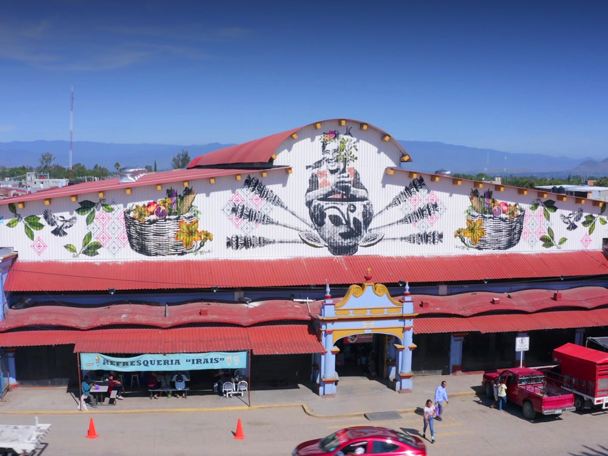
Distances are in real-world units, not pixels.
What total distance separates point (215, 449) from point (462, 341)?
12594 millimetres

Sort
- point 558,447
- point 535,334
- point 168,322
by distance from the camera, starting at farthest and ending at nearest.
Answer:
point 535,334, point 168,322, point 558,447

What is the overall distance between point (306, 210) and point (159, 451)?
491 inches

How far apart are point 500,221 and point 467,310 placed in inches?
225

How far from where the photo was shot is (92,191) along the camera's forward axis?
24.4m

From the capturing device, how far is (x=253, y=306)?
24891 millimetres

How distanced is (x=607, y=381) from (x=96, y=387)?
1900 cm

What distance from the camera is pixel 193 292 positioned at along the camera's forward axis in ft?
82.6

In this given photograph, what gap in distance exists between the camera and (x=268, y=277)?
83.6ft

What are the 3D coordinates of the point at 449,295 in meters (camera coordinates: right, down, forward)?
(6.74, 3.14, 27.49)

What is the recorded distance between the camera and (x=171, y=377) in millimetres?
23337

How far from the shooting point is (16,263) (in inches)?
945

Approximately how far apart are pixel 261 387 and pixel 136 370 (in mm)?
5346

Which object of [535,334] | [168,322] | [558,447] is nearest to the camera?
[558,447]

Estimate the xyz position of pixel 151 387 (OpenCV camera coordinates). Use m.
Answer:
(-5.92, 6.20, 22.93)

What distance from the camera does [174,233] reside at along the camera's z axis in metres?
25.5

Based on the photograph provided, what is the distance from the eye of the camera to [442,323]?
2517 centimetres

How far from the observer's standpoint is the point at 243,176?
85.3 feet

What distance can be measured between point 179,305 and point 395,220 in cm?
1071

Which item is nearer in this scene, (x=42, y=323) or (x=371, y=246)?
(x=42, y=323)

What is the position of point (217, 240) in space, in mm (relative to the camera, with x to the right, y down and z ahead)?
(-3833, 548, 26035)

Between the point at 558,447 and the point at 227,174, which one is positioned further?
the point at 227,174

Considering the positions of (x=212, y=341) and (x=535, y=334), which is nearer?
(x=212, y=341)
